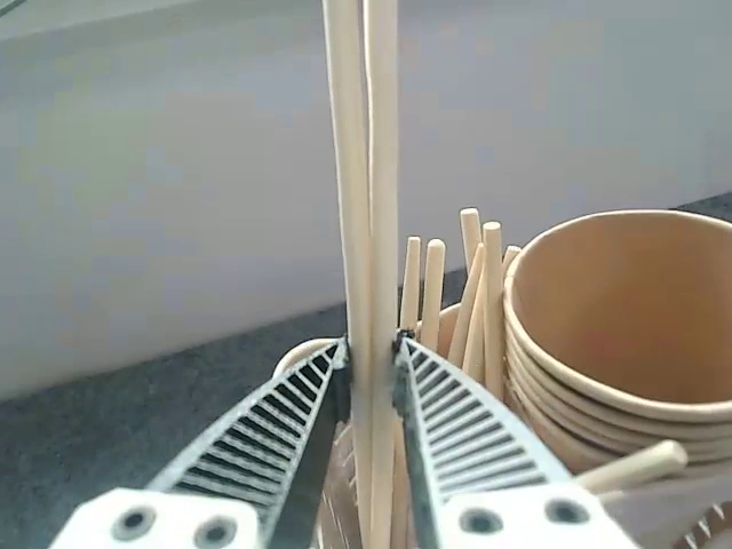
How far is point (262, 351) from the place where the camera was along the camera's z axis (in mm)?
409

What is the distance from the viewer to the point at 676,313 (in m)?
0.162

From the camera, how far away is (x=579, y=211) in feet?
1.442

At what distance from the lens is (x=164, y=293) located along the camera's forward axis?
0.378 m

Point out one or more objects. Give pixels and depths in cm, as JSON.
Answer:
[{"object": "cups", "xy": [618, 309], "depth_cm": 17.3}]

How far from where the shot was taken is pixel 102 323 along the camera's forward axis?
38.0cm

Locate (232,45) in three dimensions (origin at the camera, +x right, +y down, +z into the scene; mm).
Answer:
(-75, -129, 294)

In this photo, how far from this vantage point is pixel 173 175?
33.0 cm

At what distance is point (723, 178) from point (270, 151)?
402 mm

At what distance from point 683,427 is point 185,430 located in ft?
1.050

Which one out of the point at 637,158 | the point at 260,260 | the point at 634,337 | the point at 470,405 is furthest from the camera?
the point at 637,158

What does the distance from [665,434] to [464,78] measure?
282 mm

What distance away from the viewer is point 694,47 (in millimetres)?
376

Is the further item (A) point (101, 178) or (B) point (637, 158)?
(B) point (637, 158)

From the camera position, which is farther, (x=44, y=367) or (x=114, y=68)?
(x=44, y=367)

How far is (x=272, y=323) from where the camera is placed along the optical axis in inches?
16.63

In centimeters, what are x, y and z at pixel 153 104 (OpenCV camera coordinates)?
(-12.3, -9.8, 30.2)

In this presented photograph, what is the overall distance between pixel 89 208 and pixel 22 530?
201mm
